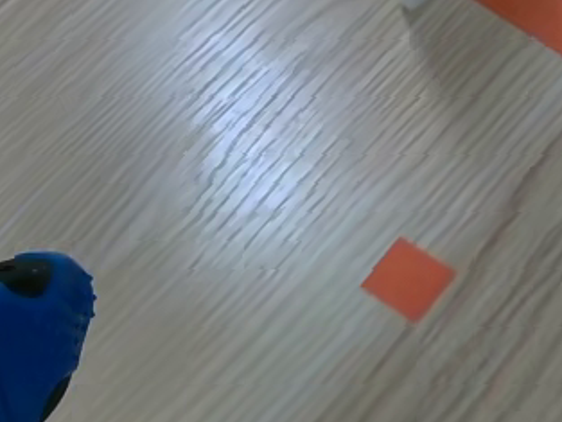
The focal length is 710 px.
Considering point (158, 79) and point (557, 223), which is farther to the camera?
point (158, 79)

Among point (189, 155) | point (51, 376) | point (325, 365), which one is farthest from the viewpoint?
point (189, 155)

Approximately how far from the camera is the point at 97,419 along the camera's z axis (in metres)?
0.196

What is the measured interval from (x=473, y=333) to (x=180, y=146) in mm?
106

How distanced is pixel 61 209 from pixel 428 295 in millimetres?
115

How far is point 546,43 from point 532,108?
2.4 cm

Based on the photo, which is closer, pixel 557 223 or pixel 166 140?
pixel 557 223

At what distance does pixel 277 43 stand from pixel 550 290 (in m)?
0.116

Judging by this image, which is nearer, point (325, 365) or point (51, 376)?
point (51, 376)

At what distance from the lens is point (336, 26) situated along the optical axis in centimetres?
23.6

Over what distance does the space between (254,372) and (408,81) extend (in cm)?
10.3

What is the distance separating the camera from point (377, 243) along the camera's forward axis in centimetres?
20.7

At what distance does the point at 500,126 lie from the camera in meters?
0.217

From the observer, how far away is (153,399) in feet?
0.645

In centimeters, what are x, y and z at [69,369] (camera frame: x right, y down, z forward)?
(-3.2, 2.4, 10.5)

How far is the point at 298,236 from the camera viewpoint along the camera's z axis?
21.0 cm

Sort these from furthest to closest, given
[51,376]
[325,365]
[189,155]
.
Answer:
[189,155] > [325,365] > [51,376]

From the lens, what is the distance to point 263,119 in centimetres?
22.6

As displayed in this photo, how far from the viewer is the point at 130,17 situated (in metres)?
0.246

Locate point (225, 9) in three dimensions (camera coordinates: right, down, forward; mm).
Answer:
(-19, -68, 243)

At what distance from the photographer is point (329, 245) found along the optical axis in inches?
8.20

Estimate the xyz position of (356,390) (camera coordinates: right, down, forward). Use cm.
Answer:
(2.1, 5.0, 19.2)
